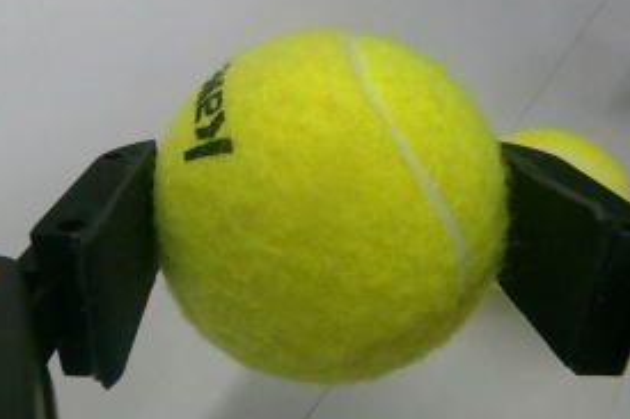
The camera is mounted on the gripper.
1. What depth does the camera see the tennis ball at (333, 188) at? Answer in m. Return JSON.
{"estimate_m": 0.077}
2. What gripper opening do I need for the tennis ball at (333, 188)? Answer in m. Return JSON.
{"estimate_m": 0.063}
